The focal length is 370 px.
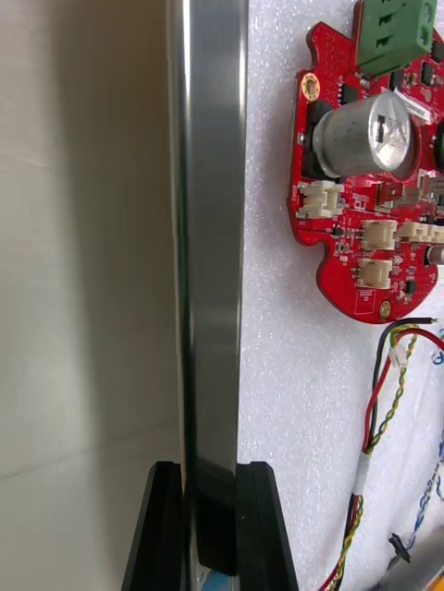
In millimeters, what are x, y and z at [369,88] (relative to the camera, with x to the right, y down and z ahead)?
(57, -77, 133)

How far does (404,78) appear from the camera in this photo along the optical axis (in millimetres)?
138

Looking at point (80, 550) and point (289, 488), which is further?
point (289, 488)

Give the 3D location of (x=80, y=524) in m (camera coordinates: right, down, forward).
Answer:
(-0.049, 0.084, 0.132)

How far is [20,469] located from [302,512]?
15.5 centimetres

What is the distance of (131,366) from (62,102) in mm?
79

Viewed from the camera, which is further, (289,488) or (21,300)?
(289,488)

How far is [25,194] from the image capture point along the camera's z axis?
0.298ft

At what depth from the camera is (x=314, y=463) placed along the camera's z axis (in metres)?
0.195

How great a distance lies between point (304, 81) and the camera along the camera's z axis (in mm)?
120

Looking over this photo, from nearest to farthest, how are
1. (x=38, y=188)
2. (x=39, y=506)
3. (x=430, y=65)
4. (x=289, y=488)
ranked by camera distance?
(x=38, y=188) < (x=39, y=506) < (x=430, y=65) < (x=289, y=488)

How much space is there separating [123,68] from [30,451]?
115mm

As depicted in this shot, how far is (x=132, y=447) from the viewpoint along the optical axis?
13.2 centimetres

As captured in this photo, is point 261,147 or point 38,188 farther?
point 261,147

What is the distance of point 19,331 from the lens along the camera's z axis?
0.101 metres

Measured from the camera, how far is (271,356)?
156mm

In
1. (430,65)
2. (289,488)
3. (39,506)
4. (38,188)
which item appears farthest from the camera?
(289,488)

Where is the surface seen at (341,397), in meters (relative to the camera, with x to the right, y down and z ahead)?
(0.067, 0.054, 0.191)

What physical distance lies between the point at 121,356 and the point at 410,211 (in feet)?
0.423

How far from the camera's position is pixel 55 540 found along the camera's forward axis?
0.129 m

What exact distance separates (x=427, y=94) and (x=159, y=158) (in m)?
0.116

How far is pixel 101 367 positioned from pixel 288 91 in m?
0.112

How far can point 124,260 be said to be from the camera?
10.9cm
